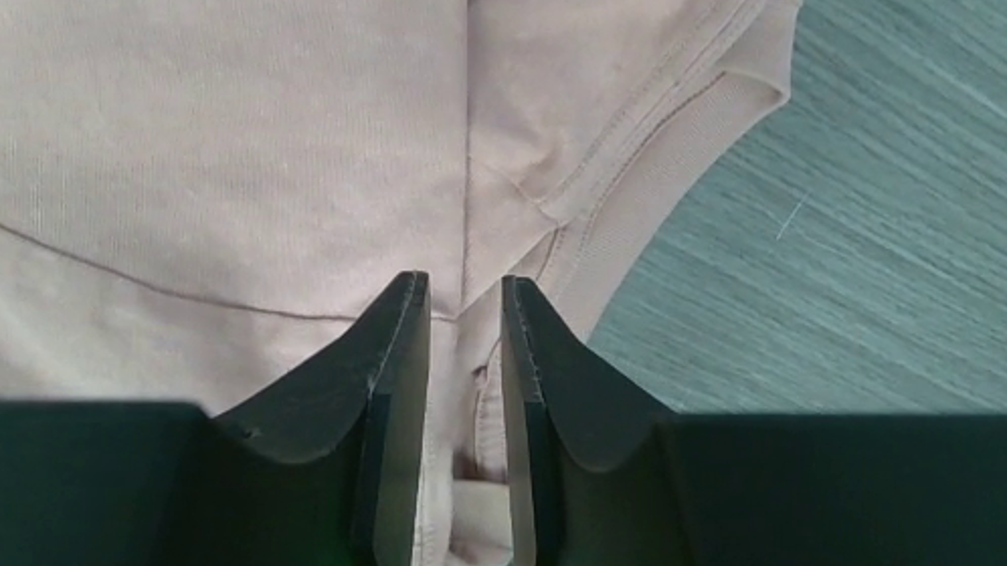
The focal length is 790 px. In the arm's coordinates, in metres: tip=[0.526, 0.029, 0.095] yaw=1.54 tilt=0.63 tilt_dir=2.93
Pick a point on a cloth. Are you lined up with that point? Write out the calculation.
Cloth: pixel (227, 25)
Going straight down, the gripper lands at: (432, 193)
Gap right in the image ~ -0.051 m
Gap up in the image ~ 0.046 m
Image right, in the arm's axes = (cos(yaw), sin(yaw)) = (cos(1.54), sin(1.54)) = (0.031, 1.000)
Image up, in the arm's axes = (-sin(yaw), cos(yaw)) = (-1.000, 0.031)
Move = gap right * image right + gap up * image up = -0.051 * (0.031, 1.000) + 0.046 * (-1.000, 0.031) = (-0.048, -0.050) m
New position = tip + move = (0.526, 0.029) + (-0.048, -0.050) = (0.478, -0.021) m
Distance to move = sqrt((-0.048)**2 + (-0.050)**2) = 0.069 m
Lined up (within 0.02 m)? 0.069 >= 0.02, so no
